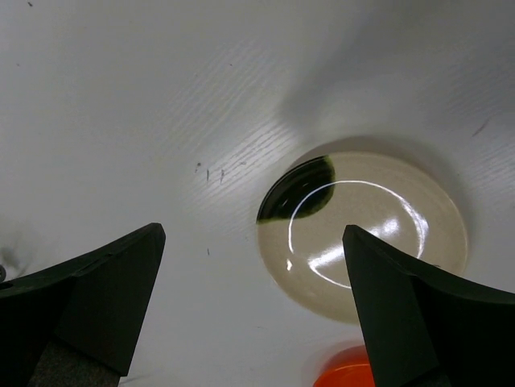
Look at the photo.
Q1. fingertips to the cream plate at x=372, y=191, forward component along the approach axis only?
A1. 65mm

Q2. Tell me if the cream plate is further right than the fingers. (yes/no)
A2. yes

